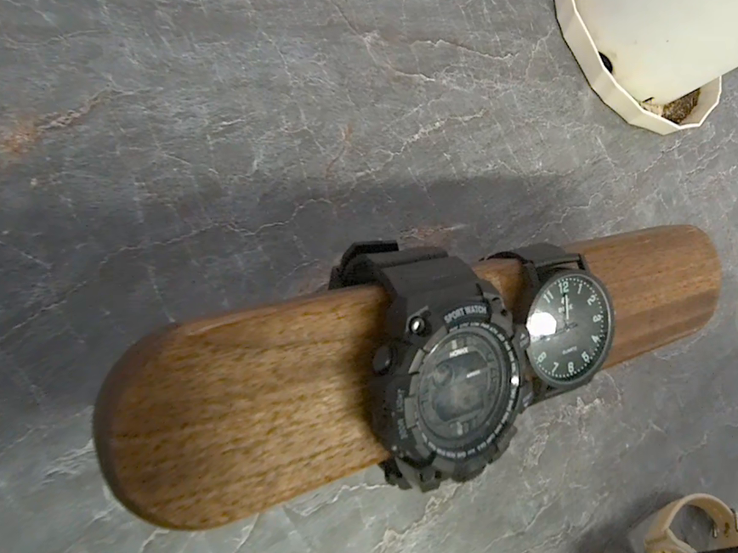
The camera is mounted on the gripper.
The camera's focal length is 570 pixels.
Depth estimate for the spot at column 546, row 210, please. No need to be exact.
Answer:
Its depth is about 33cm.
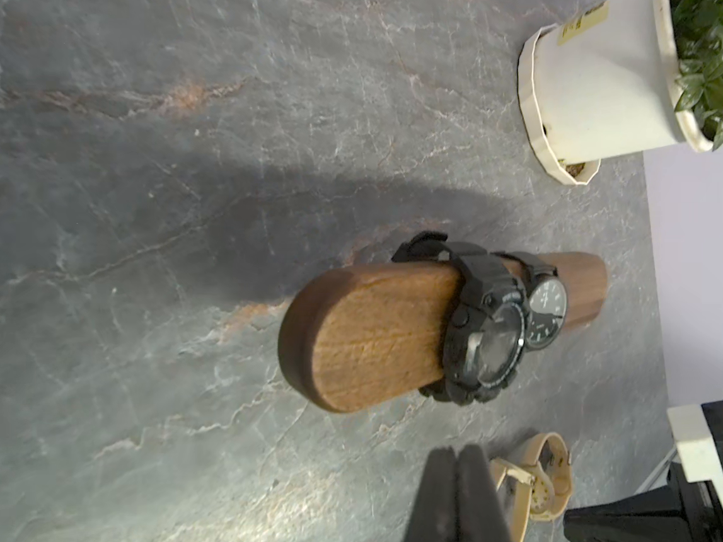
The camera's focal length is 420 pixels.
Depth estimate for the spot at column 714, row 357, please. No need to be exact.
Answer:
Its depth is about 58cm.
